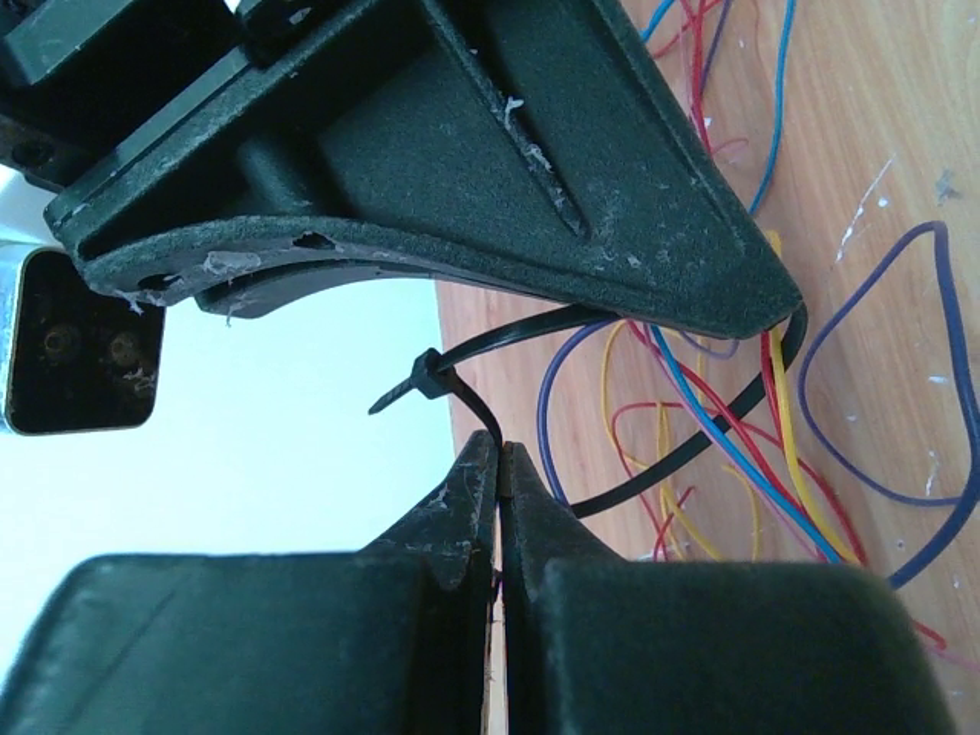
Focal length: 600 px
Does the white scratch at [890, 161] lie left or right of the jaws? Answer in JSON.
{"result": "right"}

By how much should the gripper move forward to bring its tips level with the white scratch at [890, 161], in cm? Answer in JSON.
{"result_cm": 8.1}

